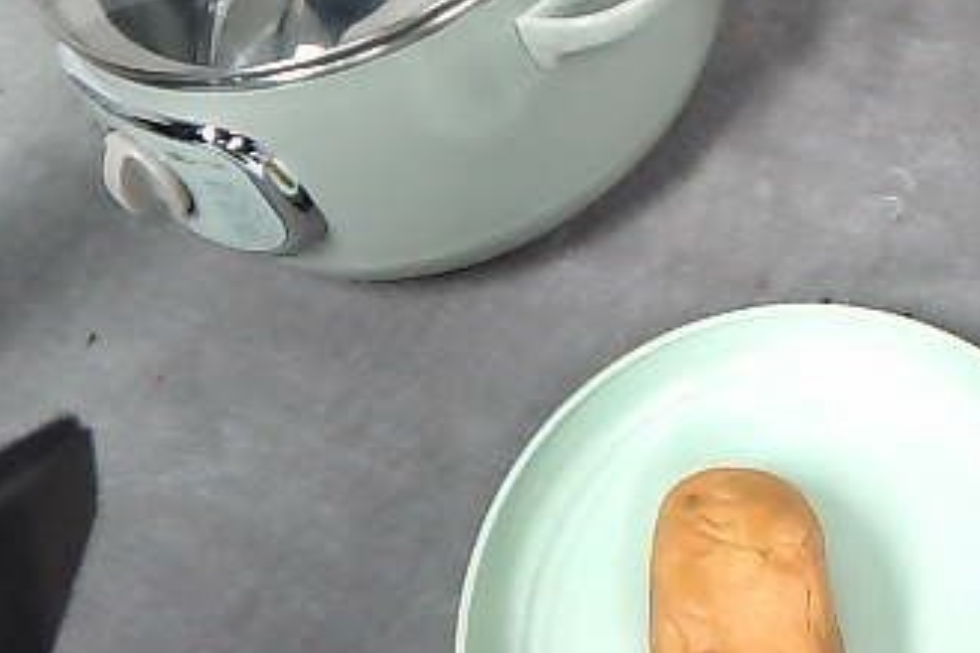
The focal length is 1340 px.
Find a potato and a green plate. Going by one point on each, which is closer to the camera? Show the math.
Potato: at (749, 633), depth ≈ 35.7 cm
Green plate: at (564, 618), depth ≈ 41.9 cm
Depths: 35.7 < 41.9
Closer to the camera: potato
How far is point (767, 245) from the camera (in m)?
0.490
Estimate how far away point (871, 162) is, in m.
0.499
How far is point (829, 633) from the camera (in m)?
0.363
